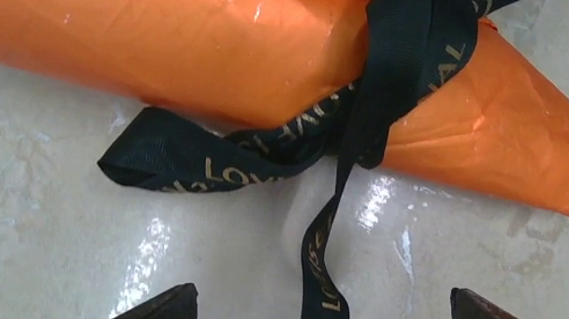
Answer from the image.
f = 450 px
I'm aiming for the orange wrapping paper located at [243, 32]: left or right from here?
left
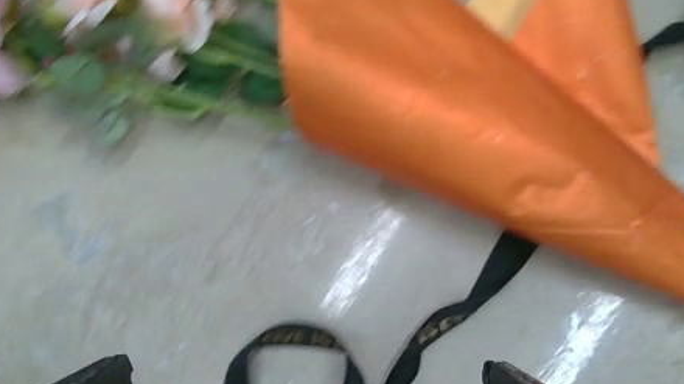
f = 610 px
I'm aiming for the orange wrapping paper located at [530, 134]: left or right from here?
right
